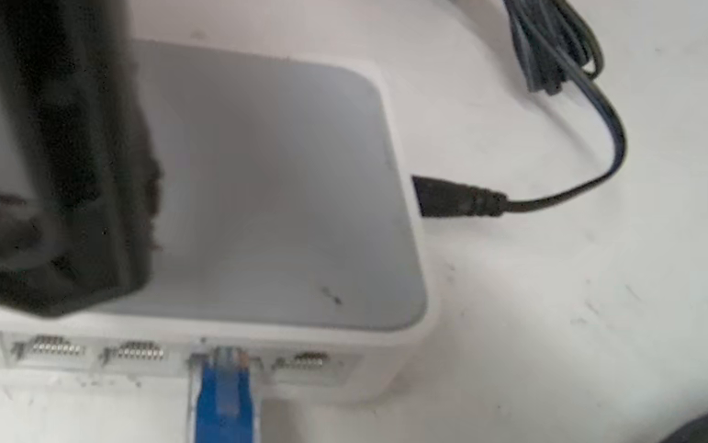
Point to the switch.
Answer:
[273, 180]

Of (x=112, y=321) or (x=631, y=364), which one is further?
(x=631, y=364)

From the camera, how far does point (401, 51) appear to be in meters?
0.20

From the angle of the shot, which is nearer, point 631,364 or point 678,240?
point 631,364

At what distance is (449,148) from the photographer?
18.6cm

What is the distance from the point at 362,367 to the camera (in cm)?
11.5

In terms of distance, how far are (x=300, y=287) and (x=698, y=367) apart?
0.12 m

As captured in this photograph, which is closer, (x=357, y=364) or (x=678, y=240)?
(x=357, y=364)

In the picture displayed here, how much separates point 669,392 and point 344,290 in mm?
103

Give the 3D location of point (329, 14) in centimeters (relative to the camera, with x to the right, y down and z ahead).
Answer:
(-1.0, -6.1, 19.7)

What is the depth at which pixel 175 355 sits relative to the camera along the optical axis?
0.341 ft

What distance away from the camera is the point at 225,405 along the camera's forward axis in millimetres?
94

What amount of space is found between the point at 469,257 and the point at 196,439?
9.6cm

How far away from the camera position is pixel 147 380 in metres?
0.12

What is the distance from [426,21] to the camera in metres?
0.21

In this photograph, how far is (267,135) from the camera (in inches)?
4.80

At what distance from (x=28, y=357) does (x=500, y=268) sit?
0.382 feet

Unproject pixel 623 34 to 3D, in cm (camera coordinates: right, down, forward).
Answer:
(9.2, -6.3, 25.0)
